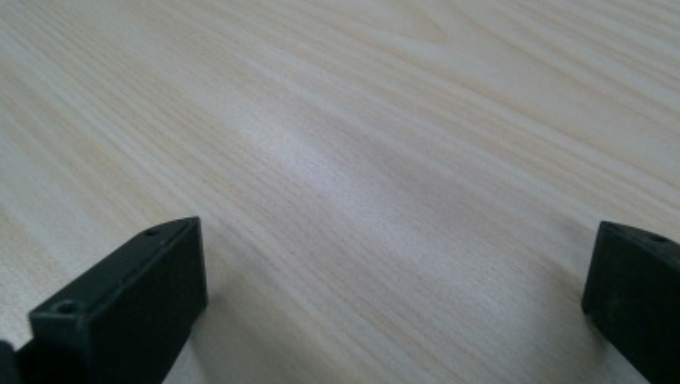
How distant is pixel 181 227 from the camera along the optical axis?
74mm

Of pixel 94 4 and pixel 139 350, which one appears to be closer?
pixel 139 350

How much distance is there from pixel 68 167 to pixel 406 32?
11.7 centimetres

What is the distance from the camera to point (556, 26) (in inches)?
5.55

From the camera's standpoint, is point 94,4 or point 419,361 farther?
point 94,4

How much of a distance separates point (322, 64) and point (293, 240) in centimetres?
6.3

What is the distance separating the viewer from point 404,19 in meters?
0.145

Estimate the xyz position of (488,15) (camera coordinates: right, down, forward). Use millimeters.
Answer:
(55, -65, 145)

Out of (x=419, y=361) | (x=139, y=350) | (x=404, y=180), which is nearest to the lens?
(x=139, y=350)

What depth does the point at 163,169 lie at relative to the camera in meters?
0.117

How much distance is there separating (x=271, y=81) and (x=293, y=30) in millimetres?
25

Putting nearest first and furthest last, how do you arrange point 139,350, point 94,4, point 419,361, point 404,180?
point 139,350
point 419,361
point 404,180
point 94,4

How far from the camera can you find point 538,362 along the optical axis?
0.287 feet

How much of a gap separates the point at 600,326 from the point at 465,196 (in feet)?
0.144

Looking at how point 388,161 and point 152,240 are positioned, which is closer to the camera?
point 152,240

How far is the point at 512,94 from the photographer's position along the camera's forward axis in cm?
12.6

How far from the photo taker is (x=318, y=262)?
0.333 ft

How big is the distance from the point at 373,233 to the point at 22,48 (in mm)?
140

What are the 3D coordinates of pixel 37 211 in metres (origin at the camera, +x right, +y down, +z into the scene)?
(-0.084, 0.005, 0.112)

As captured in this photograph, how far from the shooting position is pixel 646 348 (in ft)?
0.219

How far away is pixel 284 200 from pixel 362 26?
7.3 centimetres

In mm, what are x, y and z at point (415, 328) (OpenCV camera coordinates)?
(18, 32, 93)

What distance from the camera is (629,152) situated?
11.4cm
